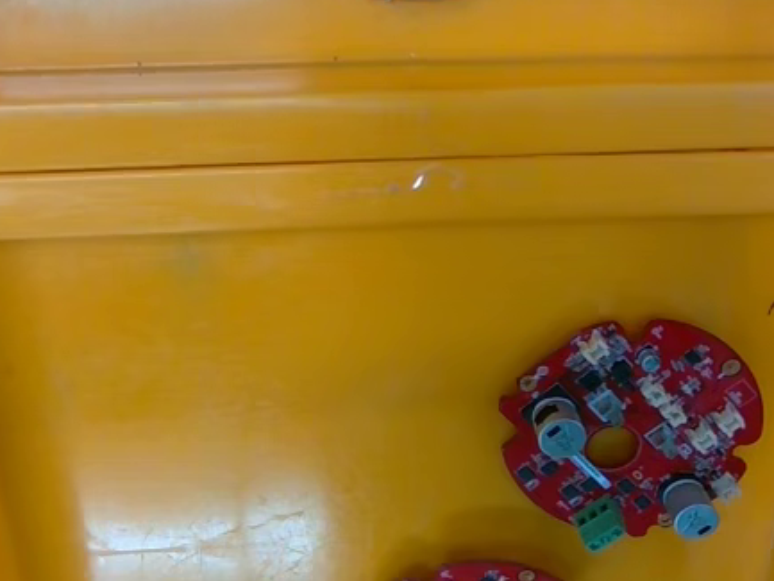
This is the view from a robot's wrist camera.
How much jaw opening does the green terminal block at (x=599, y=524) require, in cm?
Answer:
1.8
